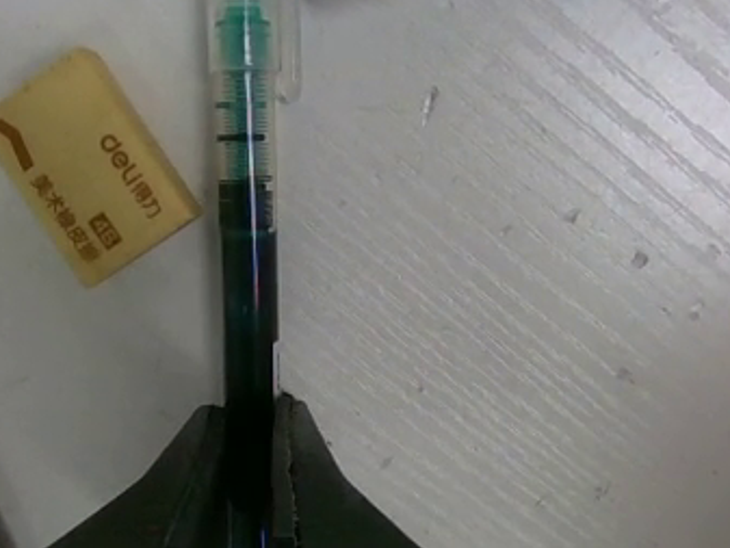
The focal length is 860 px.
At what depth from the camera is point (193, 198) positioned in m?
0.136

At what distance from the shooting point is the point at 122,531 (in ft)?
0.282

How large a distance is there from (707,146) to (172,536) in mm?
105

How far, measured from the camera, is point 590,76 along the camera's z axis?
0.461 ft

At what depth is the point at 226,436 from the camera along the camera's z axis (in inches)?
4.77

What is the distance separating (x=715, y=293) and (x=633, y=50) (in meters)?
0.042

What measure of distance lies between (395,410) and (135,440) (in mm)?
46

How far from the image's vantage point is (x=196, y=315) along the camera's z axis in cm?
14.5

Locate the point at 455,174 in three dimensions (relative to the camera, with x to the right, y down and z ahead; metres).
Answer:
(0.015, -0.016, 0.142)

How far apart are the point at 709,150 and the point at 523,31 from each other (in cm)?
3.5

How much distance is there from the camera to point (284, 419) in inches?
5.15

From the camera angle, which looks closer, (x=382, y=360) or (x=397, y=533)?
(x=397, y=533)

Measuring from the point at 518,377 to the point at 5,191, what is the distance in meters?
0.093

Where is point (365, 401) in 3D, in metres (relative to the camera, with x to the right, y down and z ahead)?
(0.000, 0.022, 0.148)

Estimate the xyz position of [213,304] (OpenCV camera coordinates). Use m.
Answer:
(-0.026, 0.005, 0.145)

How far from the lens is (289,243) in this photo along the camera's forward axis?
5.66 inches

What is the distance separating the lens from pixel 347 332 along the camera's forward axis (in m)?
0.146

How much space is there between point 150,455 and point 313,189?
0.181ft

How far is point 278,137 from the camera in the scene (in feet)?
0.463

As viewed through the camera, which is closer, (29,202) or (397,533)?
(397,533)
